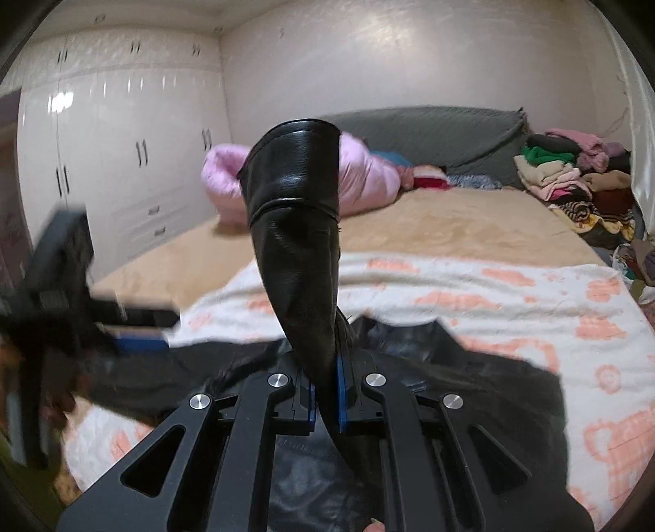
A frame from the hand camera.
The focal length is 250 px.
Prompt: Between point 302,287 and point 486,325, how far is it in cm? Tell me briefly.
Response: Looks like 38.0 cm.

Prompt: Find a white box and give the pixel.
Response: I can't tell, because I don't see any white box.

